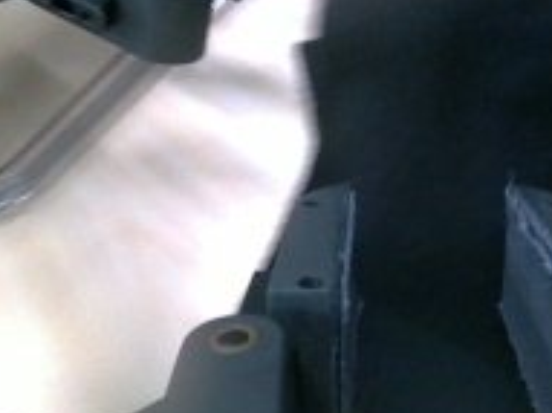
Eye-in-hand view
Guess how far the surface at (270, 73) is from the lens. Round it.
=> Maybe 19 cm.
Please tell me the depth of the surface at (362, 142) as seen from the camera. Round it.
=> Around 16 cm.
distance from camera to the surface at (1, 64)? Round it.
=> I'd say 27 cm.
